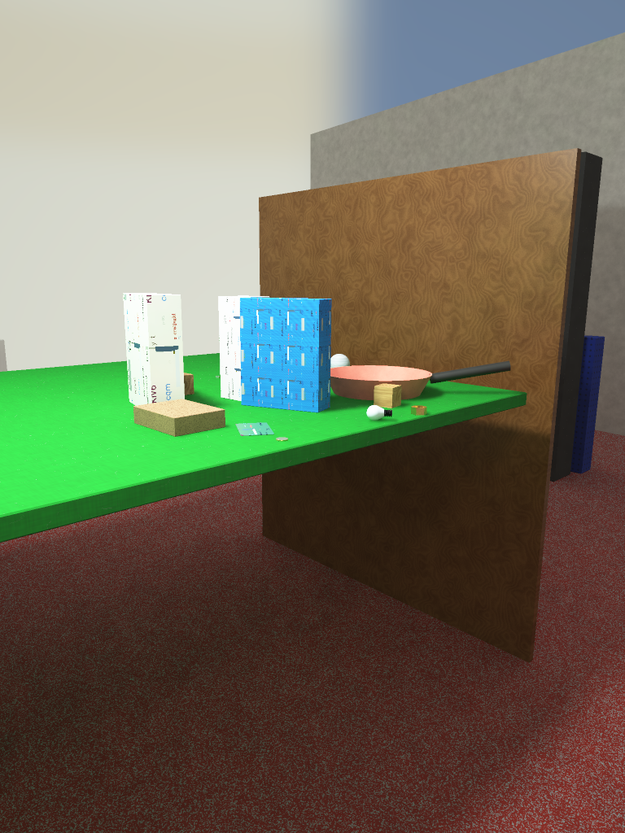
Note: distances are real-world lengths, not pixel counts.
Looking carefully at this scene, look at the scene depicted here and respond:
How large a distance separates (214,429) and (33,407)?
41.2 cm

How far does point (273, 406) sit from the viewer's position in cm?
116.8

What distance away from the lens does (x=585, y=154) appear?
273.7cm

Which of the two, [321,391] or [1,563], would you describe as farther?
[1,563]

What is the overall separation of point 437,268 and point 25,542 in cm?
181.4

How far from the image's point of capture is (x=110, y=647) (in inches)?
64.88

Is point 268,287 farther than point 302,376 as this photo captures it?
Yes

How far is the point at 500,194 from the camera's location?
4.825 ft

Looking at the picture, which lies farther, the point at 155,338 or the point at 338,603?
the point at 338,603

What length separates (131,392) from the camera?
3.938 ft

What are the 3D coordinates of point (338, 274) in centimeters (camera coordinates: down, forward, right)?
(-44.4, 189.5, 8.3)

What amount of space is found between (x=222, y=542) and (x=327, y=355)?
4.513 ft

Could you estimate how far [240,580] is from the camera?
2028 millimetres

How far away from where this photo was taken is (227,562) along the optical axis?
2.16 meters

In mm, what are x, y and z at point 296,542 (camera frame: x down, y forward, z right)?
(468, 2240, -59)

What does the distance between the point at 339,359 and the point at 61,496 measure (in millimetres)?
986

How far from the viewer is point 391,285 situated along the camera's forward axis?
1.75 meters
